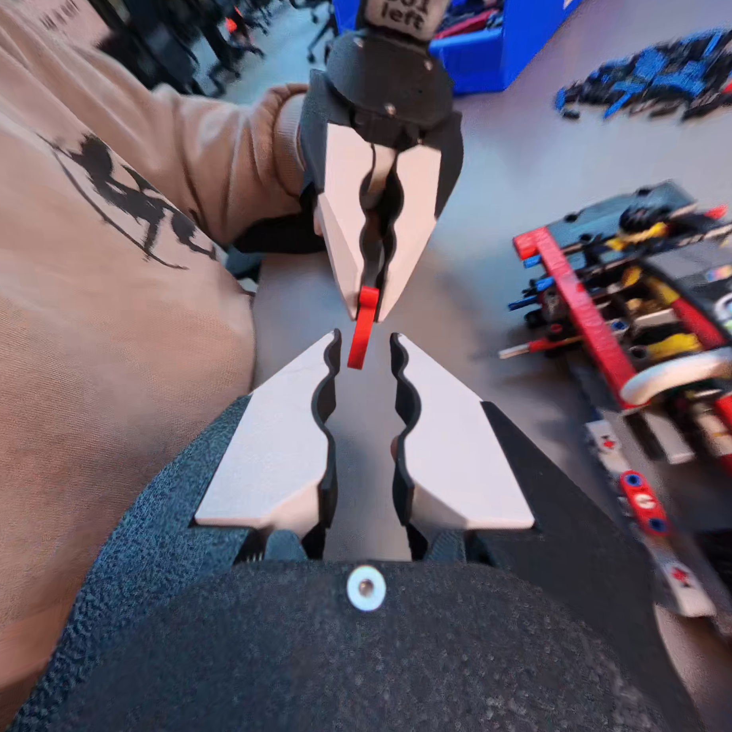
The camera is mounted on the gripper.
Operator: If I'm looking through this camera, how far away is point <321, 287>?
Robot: I'd say 28.2cm.
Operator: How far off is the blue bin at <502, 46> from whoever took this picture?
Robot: 27.9cm or so.
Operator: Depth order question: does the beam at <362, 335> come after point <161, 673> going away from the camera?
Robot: yes
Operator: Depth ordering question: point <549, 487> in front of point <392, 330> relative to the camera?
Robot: yes
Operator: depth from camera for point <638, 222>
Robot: Looks like 13.4cm.
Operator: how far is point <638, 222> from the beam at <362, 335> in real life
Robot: Around 12.8cm, point to point.
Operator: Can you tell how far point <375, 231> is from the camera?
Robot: 25.0cm.
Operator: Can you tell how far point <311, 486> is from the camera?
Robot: Roughly 6.9cm.
